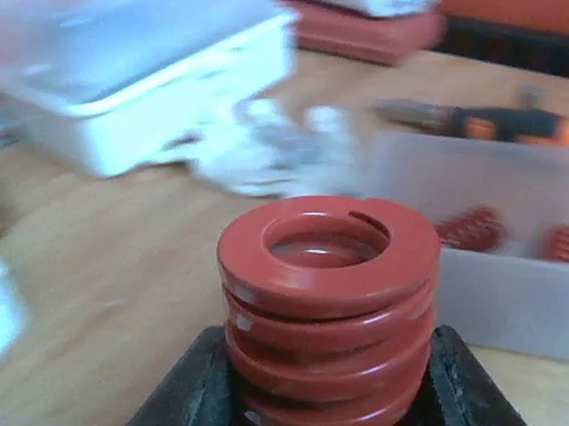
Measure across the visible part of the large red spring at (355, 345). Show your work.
Actual size ≈ 2.7 cm
Endpoints: (228, 345), (429, 345)
Size in the image = 429 - 228 = 201 px
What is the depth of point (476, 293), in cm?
27.4
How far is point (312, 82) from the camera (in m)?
0.61
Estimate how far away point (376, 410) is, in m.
0.07
